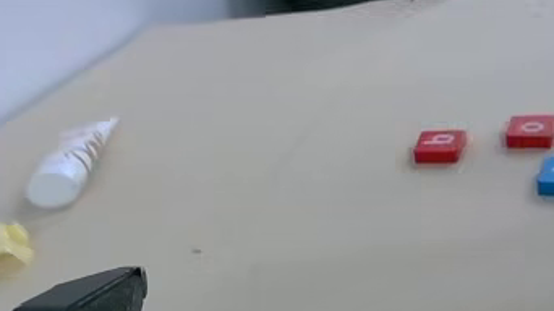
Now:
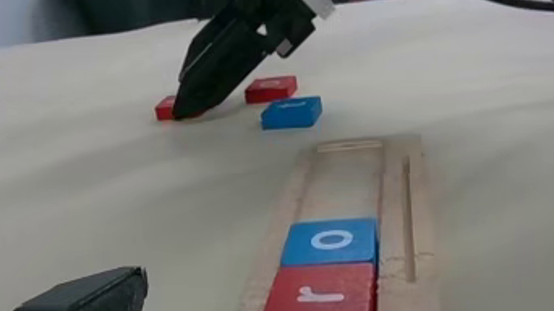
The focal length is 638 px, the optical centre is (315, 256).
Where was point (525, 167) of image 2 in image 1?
out of view
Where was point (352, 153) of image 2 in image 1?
out of view
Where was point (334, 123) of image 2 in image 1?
out of view
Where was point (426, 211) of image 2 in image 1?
out of view
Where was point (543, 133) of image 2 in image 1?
out of view
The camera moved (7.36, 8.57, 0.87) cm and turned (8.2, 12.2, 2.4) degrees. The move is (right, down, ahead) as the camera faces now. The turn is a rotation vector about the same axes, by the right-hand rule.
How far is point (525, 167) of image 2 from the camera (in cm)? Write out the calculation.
Match in image 1: out of view, so can't triangulate
Depth by eye ≈ 27.2 cm
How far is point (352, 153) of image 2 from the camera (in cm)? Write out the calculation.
Match in image 1: out of view, so can't triangulate
Depth by eye ≈ 30.4 cm
